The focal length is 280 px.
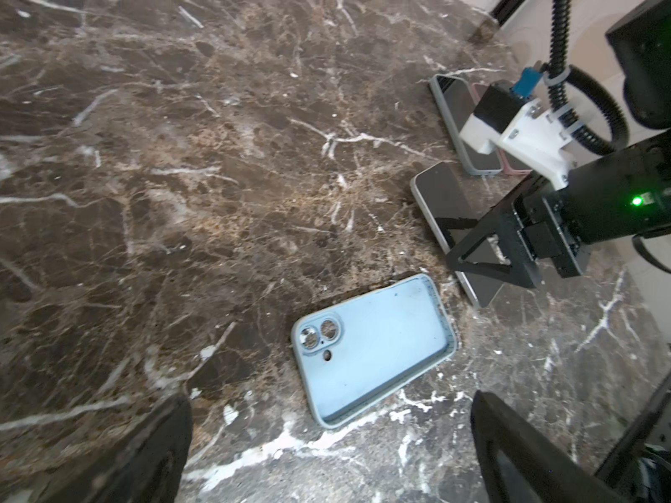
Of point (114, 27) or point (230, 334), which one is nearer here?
point (230, 334)

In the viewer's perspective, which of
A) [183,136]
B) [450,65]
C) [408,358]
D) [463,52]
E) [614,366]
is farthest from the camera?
[463,52]

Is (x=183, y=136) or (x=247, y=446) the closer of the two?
(x=247, y=446)

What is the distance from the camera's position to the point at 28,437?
0.138 metres

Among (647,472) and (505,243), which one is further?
(647,472)

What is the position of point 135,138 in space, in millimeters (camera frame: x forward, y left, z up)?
(207, 148, 79)

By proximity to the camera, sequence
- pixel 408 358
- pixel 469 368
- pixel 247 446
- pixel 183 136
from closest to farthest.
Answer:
pixel 247 446 → pixel 183 136 → pixel 408 358 → pixel 469 368

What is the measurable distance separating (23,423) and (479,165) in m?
0.462

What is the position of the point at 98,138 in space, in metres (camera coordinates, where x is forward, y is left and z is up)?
(0.196, 0.166, 0.074)

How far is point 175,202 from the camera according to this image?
205 millimetres

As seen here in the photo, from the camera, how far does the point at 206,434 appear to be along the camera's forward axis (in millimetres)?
170

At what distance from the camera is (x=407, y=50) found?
0.412 metres

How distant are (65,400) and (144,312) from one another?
0.174 ft

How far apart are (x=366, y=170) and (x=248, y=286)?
0.169 metres

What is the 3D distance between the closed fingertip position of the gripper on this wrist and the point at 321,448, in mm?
127

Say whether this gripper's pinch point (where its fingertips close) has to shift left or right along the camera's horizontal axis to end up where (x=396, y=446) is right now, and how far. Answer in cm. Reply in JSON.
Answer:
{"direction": "right", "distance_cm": 4.9}

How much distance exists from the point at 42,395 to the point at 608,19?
2.890 feet

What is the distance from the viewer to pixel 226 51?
10.58 inches

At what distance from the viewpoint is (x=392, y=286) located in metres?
0.261

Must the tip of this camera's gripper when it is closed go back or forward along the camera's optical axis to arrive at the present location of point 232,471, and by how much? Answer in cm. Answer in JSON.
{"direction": "forward", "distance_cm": 7.5}

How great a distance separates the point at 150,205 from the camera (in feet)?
0.646

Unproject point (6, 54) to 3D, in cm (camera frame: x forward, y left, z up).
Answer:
(18.7, 22.2, 12.5)

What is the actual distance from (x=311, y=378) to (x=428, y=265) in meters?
0.161

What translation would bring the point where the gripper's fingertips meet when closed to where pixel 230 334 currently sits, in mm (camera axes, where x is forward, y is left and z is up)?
(99, 70, -2)

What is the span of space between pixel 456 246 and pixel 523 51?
2.067ft

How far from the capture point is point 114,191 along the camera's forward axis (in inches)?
7.45

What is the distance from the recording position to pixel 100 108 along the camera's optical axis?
0.202 m
